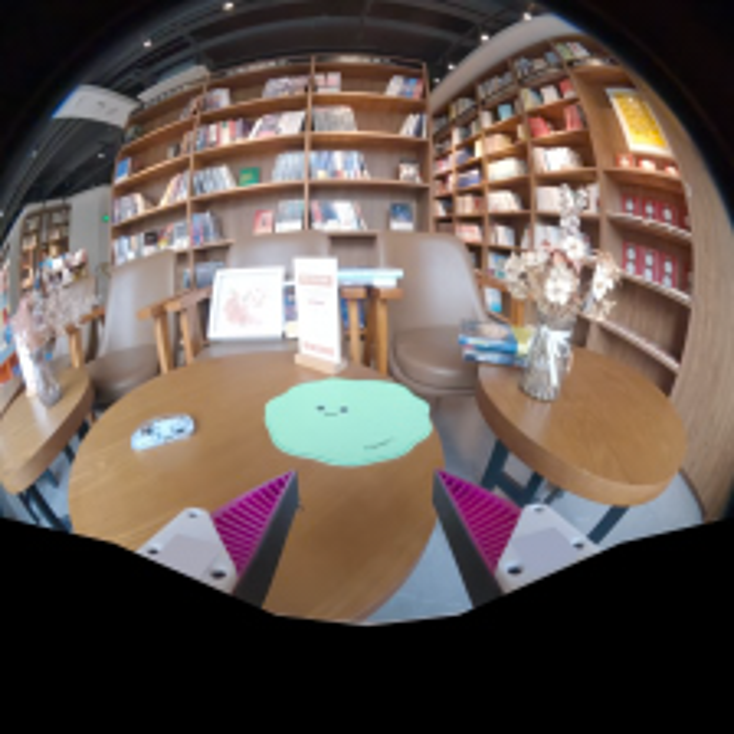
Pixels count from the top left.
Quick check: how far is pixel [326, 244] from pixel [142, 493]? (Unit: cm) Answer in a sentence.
I'd say 108.3 cm.
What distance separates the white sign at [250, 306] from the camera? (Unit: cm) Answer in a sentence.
It's roughly 102.1 cm from the lens.
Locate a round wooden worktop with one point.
[231, 466]
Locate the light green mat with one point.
[348, 421]
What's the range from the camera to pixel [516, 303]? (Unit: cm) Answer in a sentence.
I'd estimate 105.4 cm.
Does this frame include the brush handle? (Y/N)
N
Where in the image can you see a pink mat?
This photo doesn't show any pink mat.
